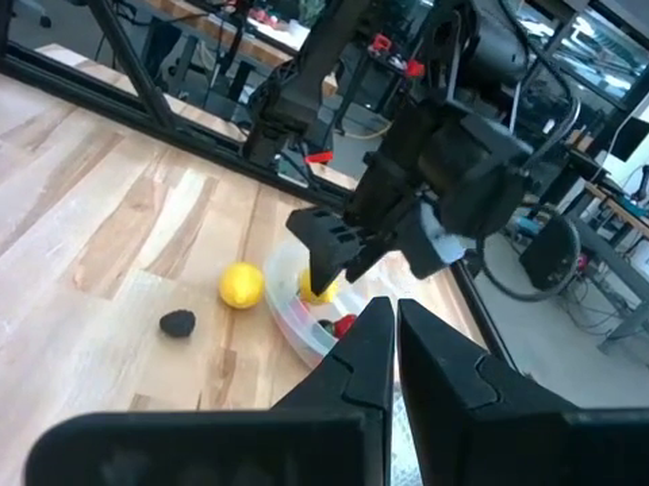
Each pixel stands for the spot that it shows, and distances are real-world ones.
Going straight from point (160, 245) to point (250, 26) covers 1.33 metres.
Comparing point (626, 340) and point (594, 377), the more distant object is point (626, 340).
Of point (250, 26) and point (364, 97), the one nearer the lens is point (250, 26).
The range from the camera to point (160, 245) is 0.46 metres.
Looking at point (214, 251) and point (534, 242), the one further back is point (534, 242).
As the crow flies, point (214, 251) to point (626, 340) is 3.88 metres.
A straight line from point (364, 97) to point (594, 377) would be 3.31 metres long.
